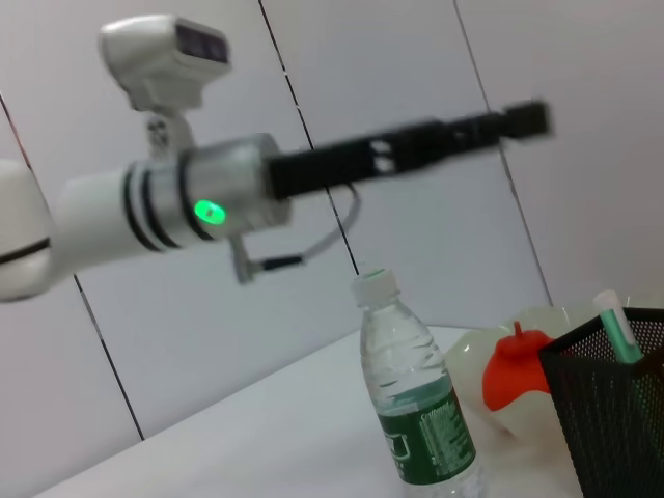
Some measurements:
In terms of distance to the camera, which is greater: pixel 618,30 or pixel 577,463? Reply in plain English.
Pixel 618,30, I'd say.

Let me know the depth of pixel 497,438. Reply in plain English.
The depth is 20.8 inches.

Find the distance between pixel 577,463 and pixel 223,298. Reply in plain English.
Roughly 25.5 inches in a straight line.

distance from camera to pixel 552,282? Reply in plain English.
Approximately 27.0 inches.

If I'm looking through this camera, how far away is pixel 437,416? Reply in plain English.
The depth is 17.1 inches.

